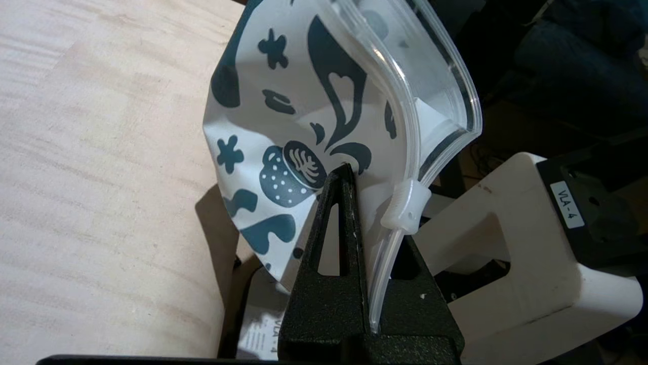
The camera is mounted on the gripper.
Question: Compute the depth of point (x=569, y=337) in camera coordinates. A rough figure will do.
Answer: 10 in

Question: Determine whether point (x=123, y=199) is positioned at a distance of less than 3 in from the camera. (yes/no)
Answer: No

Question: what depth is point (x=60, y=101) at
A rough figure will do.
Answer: 8 in

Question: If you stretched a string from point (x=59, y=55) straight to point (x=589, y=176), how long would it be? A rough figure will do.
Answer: 15 in

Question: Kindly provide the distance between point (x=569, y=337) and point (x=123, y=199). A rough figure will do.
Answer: 13 in

